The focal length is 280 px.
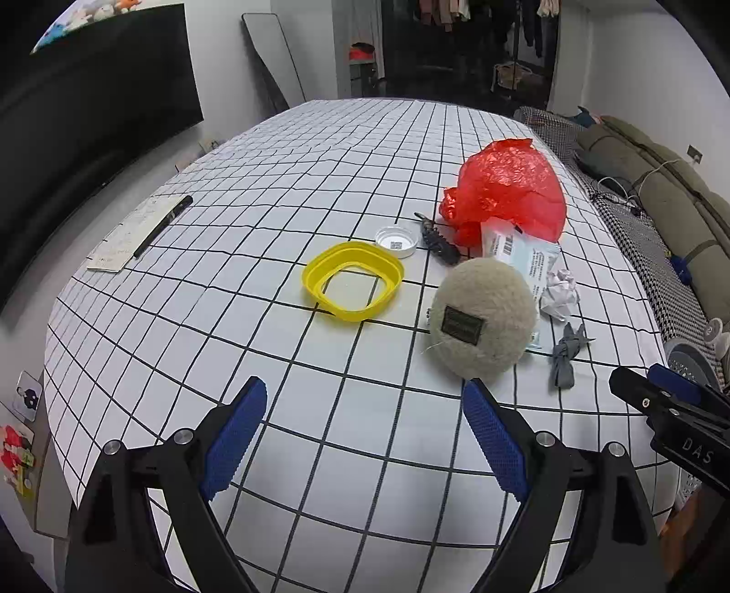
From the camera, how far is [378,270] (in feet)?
0.794

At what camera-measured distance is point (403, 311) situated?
0.214 metres

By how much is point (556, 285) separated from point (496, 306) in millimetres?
113

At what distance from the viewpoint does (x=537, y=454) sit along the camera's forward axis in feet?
0.206

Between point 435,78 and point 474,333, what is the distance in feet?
12.618

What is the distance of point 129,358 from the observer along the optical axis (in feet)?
0.614

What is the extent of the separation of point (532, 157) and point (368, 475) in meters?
0.264

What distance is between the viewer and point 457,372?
164mm

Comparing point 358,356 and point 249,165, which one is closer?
point 358,356

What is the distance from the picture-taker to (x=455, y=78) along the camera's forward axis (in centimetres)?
249.3

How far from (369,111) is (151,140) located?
107.4cm

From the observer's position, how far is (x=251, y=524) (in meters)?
0.117

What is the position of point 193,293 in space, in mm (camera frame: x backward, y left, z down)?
(-236, 167, -12)

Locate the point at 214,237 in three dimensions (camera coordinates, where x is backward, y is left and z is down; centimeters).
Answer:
(-29.3, 18.0, -8.1)

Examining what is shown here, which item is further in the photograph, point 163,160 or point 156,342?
point 163,160

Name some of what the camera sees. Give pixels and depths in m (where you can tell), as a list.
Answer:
- dark TV (91,105)
- yellow ring lid (354,285)
- black pen (160,226): 0.318 m
- red plastic bag (507,187): 0.179 m
- white cap (396,241): 0.268 m
- checked table (274,192): 0.352 m

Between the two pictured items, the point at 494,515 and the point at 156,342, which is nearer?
the point at 494,515

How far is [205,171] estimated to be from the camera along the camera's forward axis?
45.5cm
